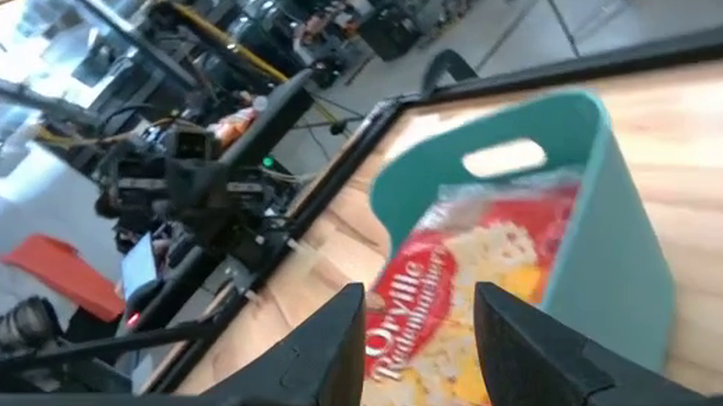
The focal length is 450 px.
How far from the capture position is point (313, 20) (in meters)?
5.912

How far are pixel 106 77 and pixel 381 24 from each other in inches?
125.39

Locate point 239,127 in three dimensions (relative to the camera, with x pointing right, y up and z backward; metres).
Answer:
(-0.309, 0.190, -1.168)

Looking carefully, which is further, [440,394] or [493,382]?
[440,394]

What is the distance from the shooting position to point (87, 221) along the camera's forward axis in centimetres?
566.6

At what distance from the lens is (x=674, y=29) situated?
183.9cm

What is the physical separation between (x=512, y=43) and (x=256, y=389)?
3.328 m

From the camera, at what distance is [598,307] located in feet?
0.530

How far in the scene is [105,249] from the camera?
5.740 meters

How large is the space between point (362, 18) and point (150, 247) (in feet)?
16.026

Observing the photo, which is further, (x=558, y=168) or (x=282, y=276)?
(x=282, y=276)

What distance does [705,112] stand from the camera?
0.995ft

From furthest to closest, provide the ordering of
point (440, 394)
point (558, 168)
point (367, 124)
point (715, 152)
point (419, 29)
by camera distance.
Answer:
point (419, 29) → point (367, 124) → point (715, 152) → point (558, 168) → point (440, 394)

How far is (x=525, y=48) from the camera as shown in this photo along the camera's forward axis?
9.334ft

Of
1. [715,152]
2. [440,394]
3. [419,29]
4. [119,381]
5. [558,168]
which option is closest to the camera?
[440,394]

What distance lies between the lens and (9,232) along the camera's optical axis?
524.3 cm

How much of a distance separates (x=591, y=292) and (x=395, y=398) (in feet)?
0.274

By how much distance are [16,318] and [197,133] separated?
135.6 centimetres

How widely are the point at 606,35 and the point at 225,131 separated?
2.005 m

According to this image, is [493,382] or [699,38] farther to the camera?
[699,38]

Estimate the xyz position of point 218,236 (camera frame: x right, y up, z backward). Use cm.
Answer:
(-22.4, -5.3, -71.7)

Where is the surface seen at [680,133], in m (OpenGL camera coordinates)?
(0.226, 0.050, -0.308)

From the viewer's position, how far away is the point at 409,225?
1.097 ft
